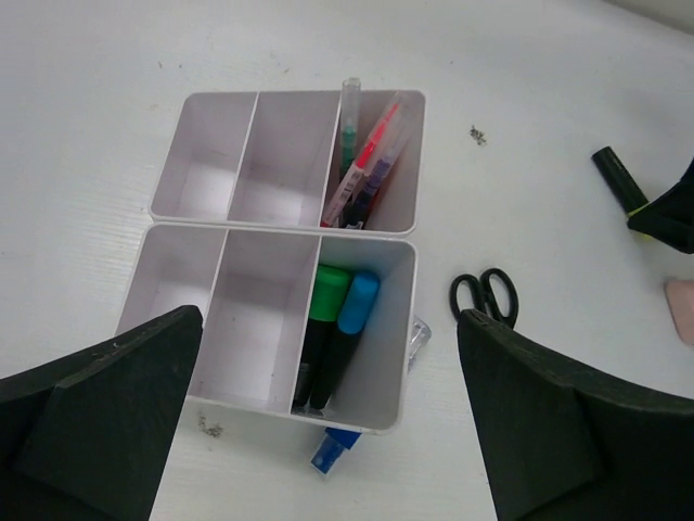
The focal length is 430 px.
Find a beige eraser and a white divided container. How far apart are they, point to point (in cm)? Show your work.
Beige eraser: at (678, 290), depth: about 41.4 cm
White divided container: at (246, 277), depth: about 30.3 cm
Gap across the image: about 40.1 cm
Depth gap = 41.4 - 30.3 = 11.1 cm
Total distance = sqrt(gap across the image^2 + depth gap^2) = sqrt(40.1^2 + 11.1^2) = 41.6 cm
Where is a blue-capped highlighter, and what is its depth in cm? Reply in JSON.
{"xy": [358, 306], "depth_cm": 24.9}
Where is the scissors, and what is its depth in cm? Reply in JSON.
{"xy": [483, 293], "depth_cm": 36.4}
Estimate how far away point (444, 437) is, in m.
0.329
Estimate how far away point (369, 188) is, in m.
0.277
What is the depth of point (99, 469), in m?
0.089
